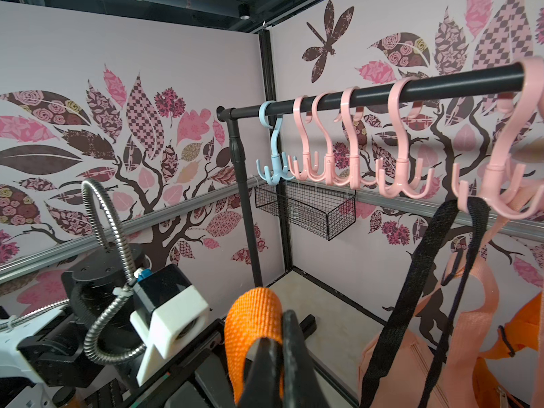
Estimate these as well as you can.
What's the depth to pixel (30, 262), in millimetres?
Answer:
Seen from the camera, pixel (30, 262) lies at a depth of 552 millimetres.
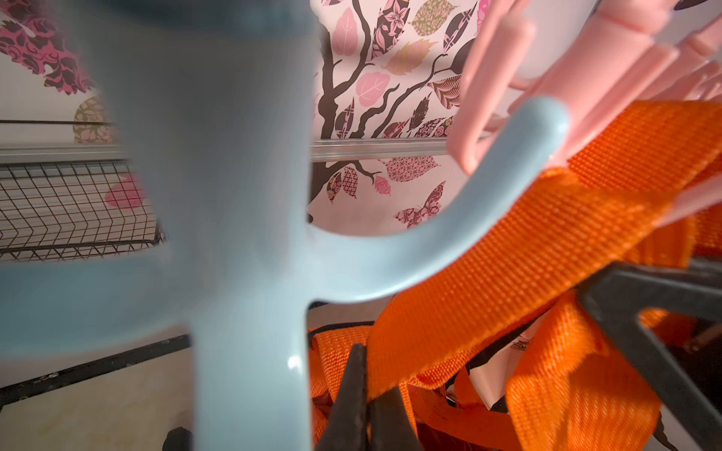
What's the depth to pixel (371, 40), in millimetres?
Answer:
Seen from the camera, pixel (371, 40) lies at a depth of 402 millimetres.
